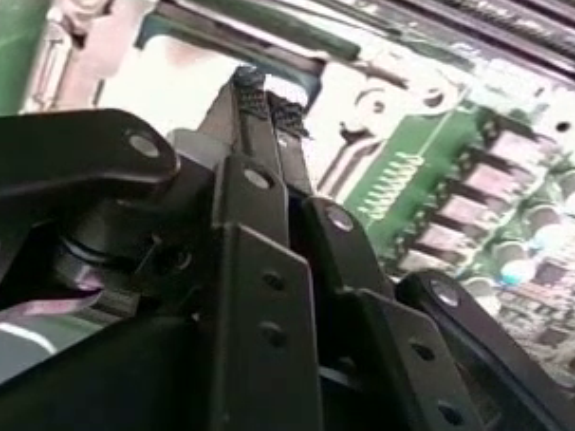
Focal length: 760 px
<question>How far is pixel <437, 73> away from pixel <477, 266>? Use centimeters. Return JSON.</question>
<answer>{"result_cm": 6.4}</answer>
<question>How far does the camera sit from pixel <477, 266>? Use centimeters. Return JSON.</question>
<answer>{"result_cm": 21.5}</answer>
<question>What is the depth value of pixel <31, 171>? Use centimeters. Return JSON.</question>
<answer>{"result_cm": 9.2}</answer>
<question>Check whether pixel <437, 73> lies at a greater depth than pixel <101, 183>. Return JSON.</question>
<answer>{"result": true}</answer>
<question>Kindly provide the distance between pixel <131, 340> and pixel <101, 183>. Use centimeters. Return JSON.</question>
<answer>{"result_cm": 2.7}</answer>
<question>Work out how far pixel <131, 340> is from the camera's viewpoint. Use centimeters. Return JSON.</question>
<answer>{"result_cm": 8.1}</answer>
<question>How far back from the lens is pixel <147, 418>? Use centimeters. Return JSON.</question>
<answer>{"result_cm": 7.3}</answer>
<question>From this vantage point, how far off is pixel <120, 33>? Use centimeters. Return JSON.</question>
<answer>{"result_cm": 16.0}</answer>
